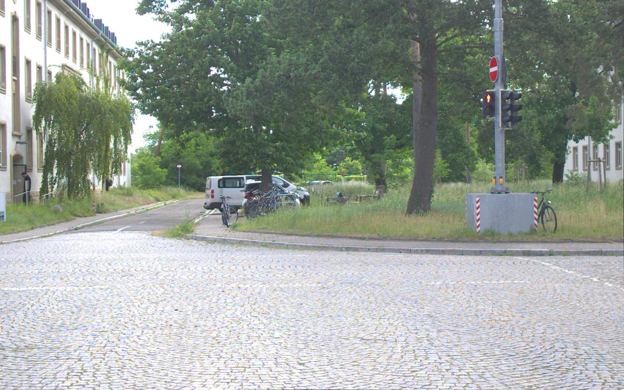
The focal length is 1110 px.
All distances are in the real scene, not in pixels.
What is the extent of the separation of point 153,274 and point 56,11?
46016 mm

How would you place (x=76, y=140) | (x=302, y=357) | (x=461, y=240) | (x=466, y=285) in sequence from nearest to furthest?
(x=302, y=357)
(x=466, y=285)
(x=461, y=240)
(x=76, y=140)

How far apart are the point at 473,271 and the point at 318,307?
17.6ft

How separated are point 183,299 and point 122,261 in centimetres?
706

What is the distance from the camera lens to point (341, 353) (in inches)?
386

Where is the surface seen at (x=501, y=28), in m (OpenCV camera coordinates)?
(4.82, -4.07, 28.04)

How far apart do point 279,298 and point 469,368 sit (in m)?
5.64

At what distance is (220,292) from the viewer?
15.1 meters

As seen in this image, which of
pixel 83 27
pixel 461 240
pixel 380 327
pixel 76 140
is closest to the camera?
pixel 380 327

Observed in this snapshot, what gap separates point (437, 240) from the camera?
25.8 meters

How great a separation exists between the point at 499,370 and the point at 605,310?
460 centimetres

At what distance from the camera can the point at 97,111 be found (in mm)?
55133

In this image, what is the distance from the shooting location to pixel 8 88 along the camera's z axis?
49567 mm

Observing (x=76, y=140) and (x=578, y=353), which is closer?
(x=578, y=353)

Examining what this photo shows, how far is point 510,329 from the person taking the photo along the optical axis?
37.5 ft

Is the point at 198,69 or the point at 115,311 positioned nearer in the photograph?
the point at 115,311

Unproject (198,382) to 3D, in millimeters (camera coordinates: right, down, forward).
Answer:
(-824, 1409, 8247)

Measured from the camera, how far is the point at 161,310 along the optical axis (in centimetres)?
1302

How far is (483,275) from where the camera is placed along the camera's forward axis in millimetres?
17226

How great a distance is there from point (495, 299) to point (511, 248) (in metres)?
10.2

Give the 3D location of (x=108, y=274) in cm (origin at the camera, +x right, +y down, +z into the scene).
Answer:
(-322, 133, 1785)

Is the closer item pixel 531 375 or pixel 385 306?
pixel 531 375

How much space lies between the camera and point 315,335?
35.9 ft
